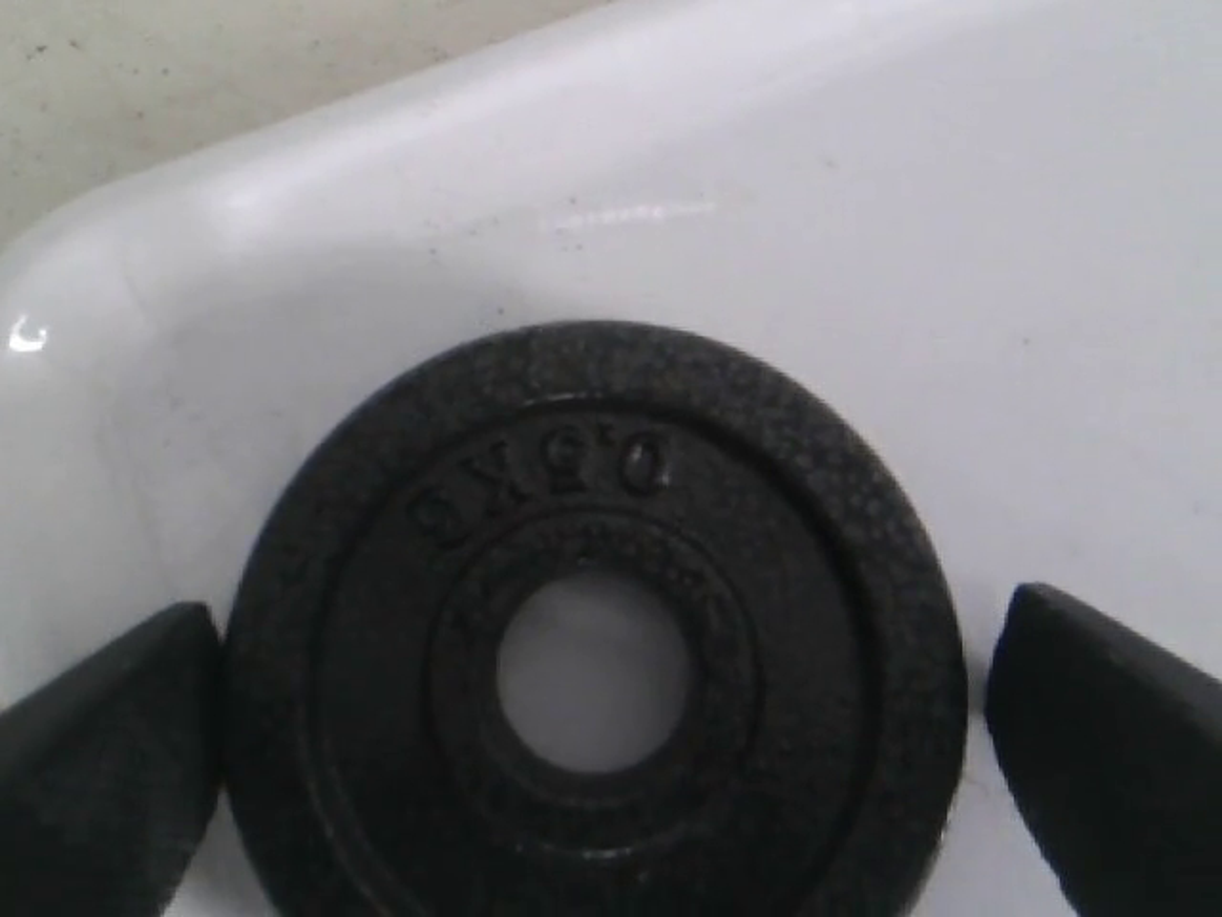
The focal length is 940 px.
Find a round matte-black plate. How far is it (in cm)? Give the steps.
Position in the image: (541, 453)
Edge pixels: (233, 619), (953, 619)
Apparent size = 953 − 233 = 720 px
Physical size ≈ 8.3 cm
Distance = focal length × physical size ÷ apparent size = 940 × 8.3 ÷ 720 = 10.8 cm
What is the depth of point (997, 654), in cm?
11.9
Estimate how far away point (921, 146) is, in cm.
13.1
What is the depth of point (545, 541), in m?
0.11
